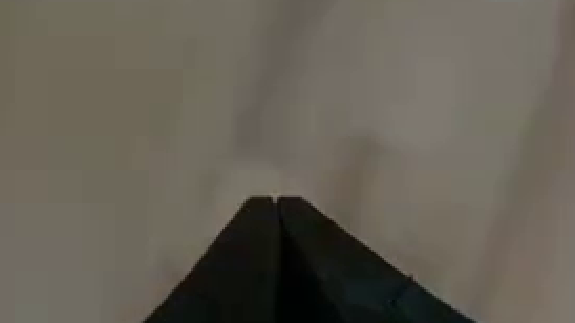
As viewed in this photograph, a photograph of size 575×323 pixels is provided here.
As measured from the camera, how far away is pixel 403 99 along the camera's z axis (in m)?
0.305

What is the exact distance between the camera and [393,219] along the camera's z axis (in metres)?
0.318

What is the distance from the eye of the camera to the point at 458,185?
0.323 meters

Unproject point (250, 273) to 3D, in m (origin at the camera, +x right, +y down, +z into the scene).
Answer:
(-0.004, 0.013, 0.078)

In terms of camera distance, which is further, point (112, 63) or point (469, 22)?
point (469, 22)

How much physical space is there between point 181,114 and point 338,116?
2.71 inches

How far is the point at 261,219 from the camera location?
0.098 meters

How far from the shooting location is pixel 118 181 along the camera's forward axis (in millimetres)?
278

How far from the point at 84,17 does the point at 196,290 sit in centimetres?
21.0

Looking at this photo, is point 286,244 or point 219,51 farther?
point 219,51

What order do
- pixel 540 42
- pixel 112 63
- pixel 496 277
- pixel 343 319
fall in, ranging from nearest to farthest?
pixel 343 319 < pixel 112 63 < pixel 540 42 < pixel 496 277

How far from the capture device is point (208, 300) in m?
0.071

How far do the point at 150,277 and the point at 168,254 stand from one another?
0.042ft

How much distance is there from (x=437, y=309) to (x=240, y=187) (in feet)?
0.735

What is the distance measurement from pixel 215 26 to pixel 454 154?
0.125m

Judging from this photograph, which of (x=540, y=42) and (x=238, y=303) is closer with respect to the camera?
(x=238, y=303)

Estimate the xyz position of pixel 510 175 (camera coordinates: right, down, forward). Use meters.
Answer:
(0.103, 0.006, 0.329)

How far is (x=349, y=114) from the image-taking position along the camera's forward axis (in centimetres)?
30.0

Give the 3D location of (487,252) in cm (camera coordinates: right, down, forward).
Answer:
(9.4, 4.3, 33.6)

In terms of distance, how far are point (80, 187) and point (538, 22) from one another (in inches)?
8.45

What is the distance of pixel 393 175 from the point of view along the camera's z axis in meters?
0.313

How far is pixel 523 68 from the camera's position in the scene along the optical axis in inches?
12.52

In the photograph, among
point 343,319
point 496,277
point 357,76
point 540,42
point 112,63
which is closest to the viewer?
point 343,319
